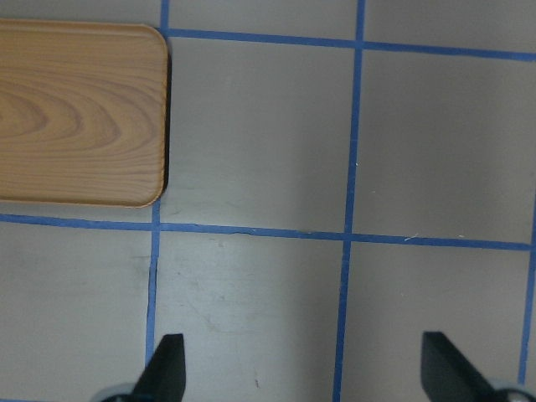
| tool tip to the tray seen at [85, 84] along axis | 33.5 centimeters |
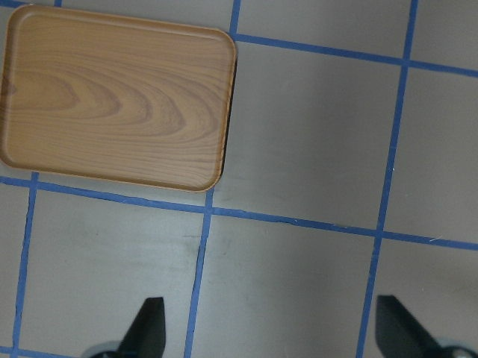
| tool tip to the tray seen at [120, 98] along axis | 32.9 centimeters |
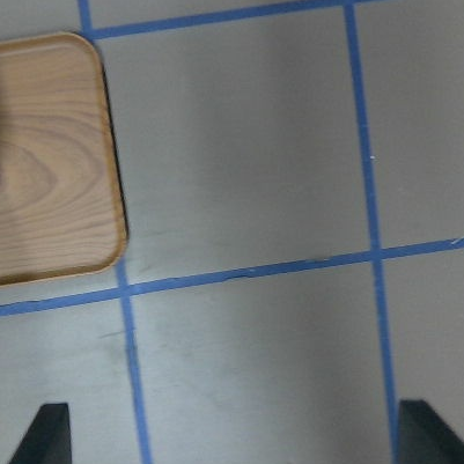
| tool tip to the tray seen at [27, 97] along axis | 35.1 centimeters |
